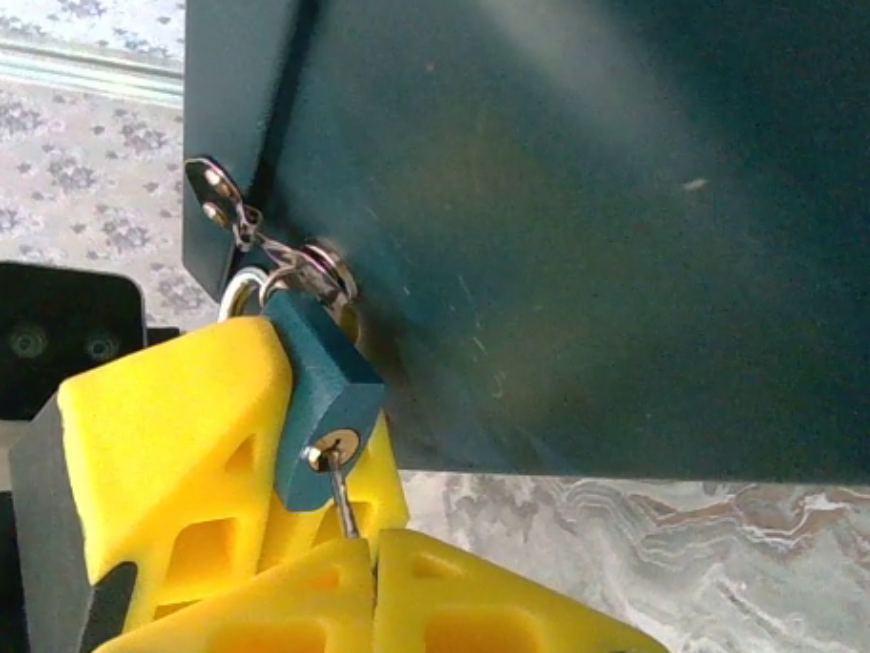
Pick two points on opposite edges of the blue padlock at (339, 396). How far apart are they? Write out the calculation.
True size ≈ 1.3 cm
Edges: (291, 400), (385, 393)
Size in pixels = sqrt((385 - 291)^2 + (400 - 393)^2) = 94 px
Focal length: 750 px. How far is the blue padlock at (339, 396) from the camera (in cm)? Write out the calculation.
Distance from the camera = focal length * true size / size in pixels = 750 * 1.3 / 94 = 10.4 cm
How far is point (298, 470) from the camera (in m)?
0.106
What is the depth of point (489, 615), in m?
0.072
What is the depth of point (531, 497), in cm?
29.1
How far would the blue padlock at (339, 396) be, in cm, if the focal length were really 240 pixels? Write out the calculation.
Distance from the camera = focal length * true size / size in pixels = 240 * 1.3 / 94 = 3.3 cm
